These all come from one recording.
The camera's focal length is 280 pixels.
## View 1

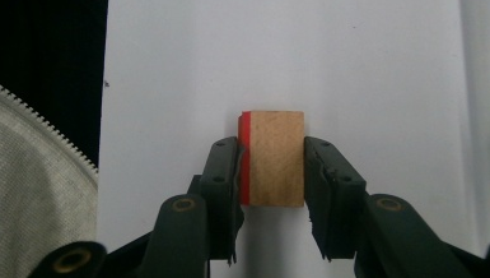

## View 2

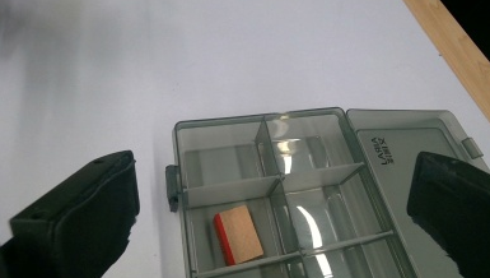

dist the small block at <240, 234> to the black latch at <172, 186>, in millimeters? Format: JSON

{"value_mm": 56}

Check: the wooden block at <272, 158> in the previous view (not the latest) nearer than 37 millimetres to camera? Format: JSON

{"value": false}

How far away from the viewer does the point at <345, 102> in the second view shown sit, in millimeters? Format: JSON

{"value_mm": 276}

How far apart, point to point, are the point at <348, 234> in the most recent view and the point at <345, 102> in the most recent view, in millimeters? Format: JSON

{"value_mm": 129}

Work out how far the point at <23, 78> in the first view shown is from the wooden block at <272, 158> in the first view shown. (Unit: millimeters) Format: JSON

{"value_mm": 165}

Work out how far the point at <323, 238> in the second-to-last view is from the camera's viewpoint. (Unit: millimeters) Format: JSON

{"value_mm": 74}

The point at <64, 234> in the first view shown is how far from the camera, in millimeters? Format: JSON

{"value_mm": 149}

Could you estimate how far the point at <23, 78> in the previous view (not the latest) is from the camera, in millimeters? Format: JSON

{"value_mm": 164}

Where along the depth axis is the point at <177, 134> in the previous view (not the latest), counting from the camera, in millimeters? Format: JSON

{"value_mm": 122}

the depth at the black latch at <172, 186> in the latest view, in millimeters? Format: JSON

{"value_mm": 178}

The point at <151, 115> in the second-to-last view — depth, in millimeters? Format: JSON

{"value_mm": 124}

